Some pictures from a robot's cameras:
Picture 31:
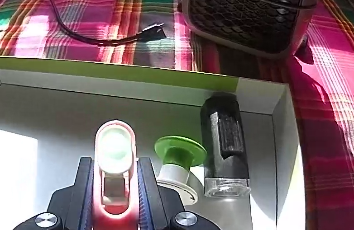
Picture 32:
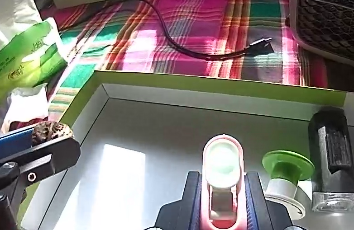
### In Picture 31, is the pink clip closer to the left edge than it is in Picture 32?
yes

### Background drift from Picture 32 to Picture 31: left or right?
left

